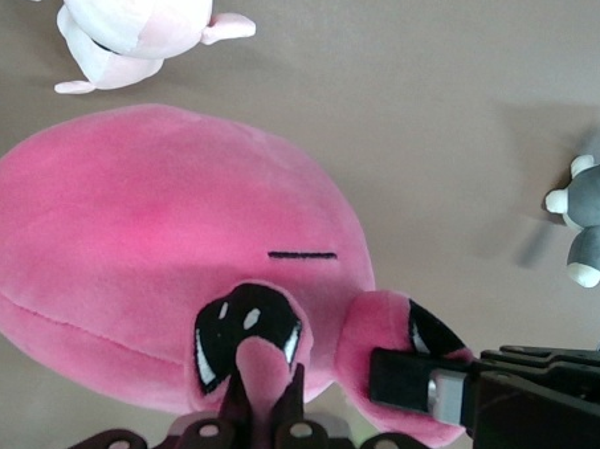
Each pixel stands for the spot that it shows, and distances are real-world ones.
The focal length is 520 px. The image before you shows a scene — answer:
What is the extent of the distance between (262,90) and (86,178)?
1.280ft

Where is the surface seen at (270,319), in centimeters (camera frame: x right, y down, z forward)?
(-0.9, 2.9, 15.7)

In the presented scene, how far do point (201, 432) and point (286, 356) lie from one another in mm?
39

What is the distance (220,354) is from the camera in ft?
0.500

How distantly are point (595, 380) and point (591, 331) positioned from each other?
1031 millimetres

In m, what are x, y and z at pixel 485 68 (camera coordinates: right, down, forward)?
(0.246, -0.207, 0.675)

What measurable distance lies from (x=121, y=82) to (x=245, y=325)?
0.360 metres

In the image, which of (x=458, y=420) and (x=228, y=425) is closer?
(x=228, y=425)

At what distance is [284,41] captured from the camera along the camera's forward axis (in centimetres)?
54.4

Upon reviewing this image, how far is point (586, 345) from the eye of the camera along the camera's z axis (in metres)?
1.079

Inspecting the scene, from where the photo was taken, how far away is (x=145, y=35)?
34.7 centimetres

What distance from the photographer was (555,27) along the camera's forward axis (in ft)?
2.296

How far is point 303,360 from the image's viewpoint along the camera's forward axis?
16.1 centimetres

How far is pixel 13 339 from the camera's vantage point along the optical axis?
183 mm

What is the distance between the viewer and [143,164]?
0.192m

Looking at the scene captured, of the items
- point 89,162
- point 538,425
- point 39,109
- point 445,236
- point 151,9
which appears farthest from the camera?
point 445,236

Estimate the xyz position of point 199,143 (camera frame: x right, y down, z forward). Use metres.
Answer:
(-0.039, -0.032, 0.200)

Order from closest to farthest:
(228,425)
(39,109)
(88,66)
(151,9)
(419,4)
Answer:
(228,425) → (151,9) → (88,66) → (39,109) → (419,4)

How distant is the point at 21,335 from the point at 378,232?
564mm

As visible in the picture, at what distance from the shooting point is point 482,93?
68.9 centimetres

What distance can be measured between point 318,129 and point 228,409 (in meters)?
0.500

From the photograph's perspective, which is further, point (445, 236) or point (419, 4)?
point (445, 236)

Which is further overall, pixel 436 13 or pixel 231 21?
pixel 436 13
